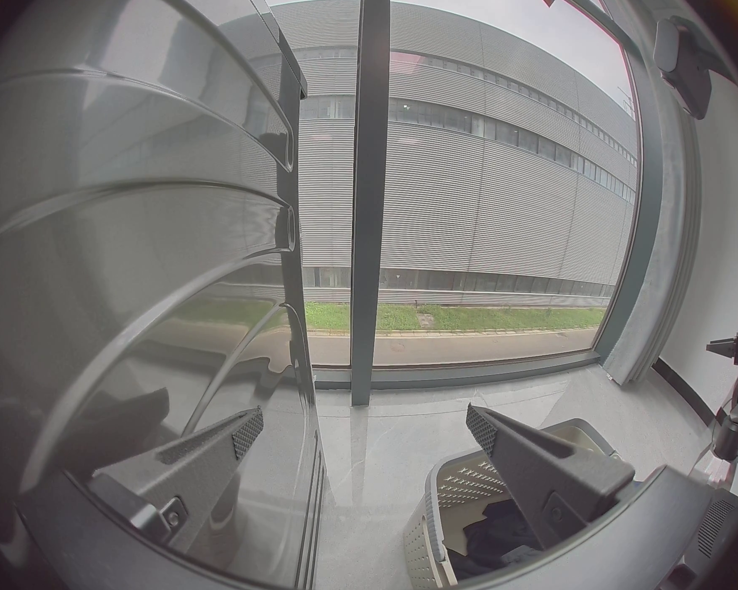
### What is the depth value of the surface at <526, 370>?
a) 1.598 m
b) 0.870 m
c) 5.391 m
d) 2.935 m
b) 0.870 m

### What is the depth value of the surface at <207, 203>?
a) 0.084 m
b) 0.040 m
a) 0.084 m

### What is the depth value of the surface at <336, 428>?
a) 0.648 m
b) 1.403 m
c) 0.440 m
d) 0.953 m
a) 0.648 m

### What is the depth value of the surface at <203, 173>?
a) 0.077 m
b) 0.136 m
a) 0.077 m

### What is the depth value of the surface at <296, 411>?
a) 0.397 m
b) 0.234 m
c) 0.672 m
b) 0.234 m

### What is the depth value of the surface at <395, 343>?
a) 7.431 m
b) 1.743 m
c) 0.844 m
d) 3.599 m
c) 0.844 m

